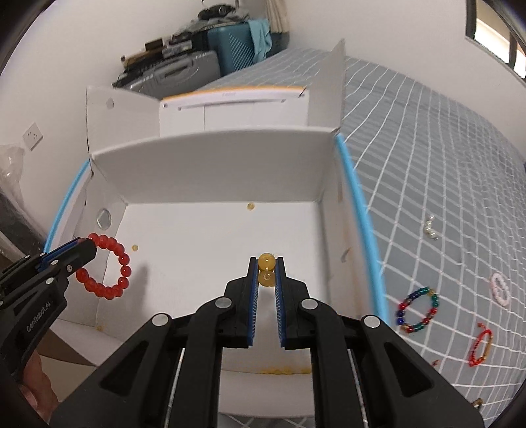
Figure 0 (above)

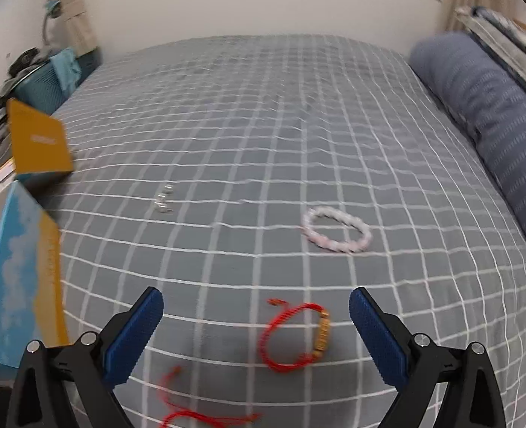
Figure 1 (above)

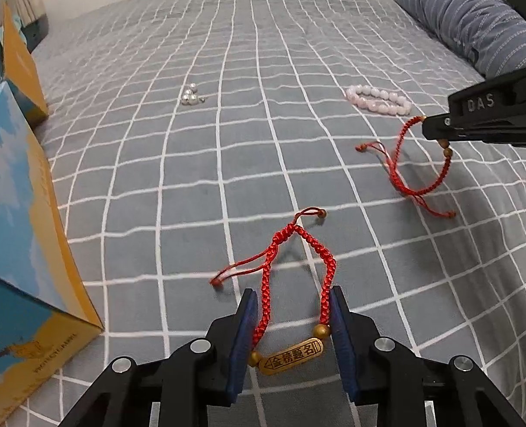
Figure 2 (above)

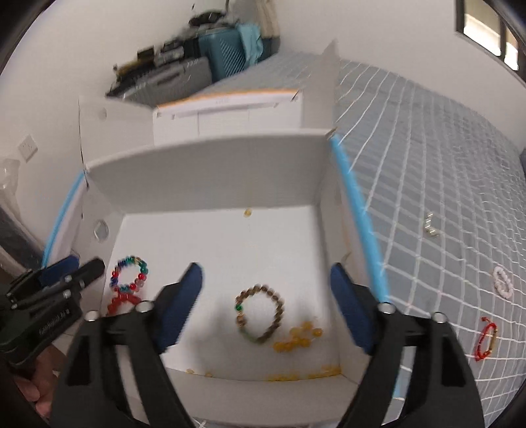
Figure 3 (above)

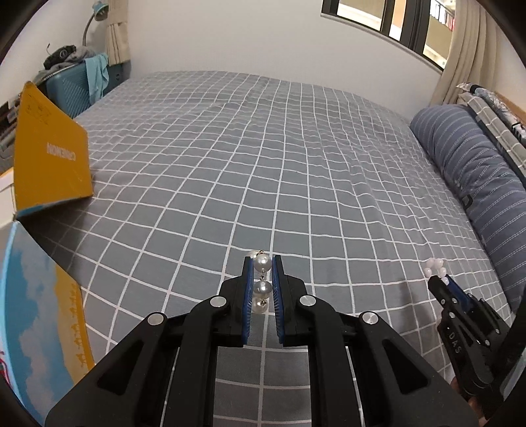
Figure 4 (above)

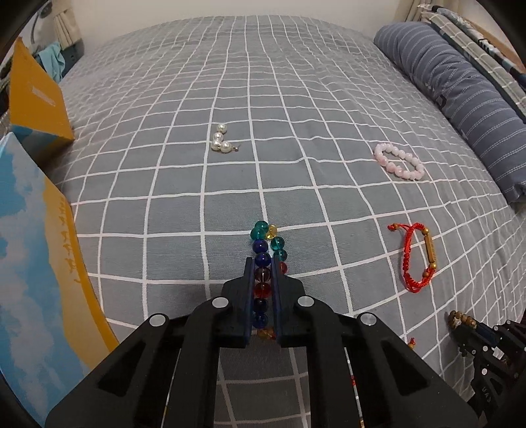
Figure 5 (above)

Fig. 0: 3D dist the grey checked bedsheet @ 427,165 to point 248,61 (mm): 925
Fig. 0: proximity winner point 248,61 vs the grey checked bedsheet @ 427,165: grey checked bedsheet @ 427,165
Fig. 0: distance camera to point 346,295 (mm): 154
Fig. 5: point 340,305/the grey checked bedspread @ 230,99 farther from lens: grey checked bedspread @ 230,99
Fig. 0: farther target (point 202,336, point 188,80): point 188,80
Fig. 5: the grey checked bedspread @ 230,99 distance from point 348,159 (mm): 184
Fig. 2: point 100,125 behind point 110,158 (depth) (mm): 38
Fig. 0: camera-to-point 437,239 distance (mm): 239
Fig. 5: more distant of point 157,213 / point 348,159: point 348,159
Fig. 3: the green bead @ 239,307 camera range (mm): 205
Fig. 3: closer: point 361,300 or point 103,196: point 361,300
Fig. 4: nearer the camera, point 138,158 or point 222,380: point 222,380
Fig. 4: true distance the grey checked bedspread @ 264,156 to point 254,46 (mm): 708
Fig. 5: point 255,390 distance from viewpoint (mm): 98
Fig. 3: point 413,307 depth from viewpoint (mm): 182
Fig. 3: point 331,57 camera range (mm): 169
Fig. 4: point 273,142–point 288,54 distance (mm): 618
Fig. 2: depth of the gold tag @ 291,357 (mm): 103
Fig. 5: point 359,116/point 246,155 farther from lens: point 359,116
